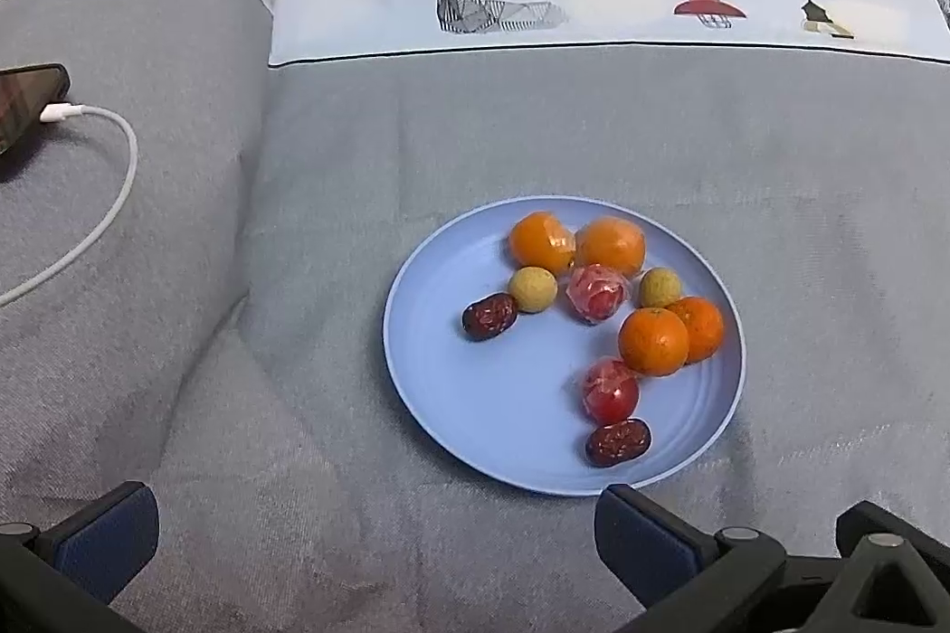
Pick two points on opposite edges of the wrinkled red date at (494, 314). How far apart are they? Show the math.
True size ≈ 3.4 cm
Edge pixels: (463, 330), (517, 304)
Apparent size = √((517 - 463)² + (330 - 304)²) = 60 px
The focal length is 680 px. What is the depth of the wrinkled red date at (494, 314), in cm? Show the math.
Depth = focal length × true size / apparent size = 680 × 3.4 / 60 = 38.5 cm
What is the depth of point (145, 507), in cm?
13.4
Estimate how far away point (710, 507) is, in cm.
30.4
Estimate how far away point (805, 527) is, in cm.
28.6
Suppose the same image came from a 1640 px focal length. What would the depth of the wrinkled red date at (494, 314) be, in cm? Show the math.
Depth = focal length × true size / apparent size = 1640 × 3.4 / 60 = 92.9 cm
